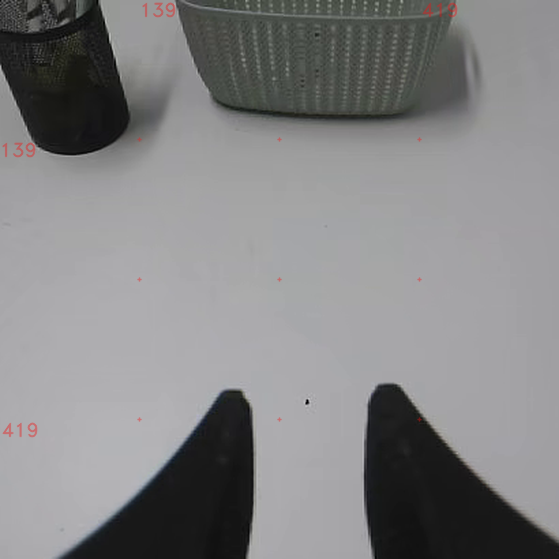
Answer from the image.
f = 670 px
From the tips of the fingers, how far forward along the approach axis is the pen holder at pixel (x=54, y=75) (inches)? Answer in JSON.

{"result_in": 14.8}

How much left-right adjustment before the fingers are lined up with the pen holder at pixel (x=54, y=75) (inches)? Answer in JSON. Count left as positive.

{"left_in": 6.4}

